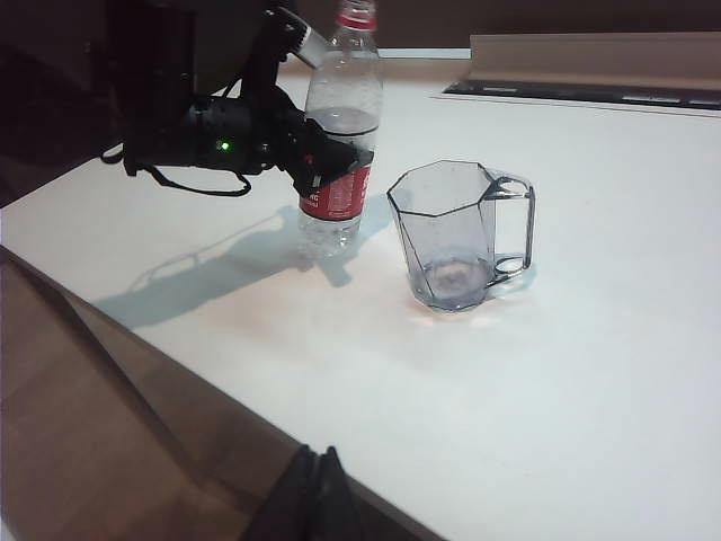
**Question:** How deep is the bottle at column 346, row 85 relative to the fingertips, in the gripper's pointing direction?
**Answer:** 36.6 centimeters

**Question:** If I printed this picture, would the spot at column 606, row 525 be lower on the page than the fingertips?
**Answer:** yes

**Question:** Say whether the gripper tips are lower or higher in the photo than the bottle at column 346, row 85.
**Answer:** lower

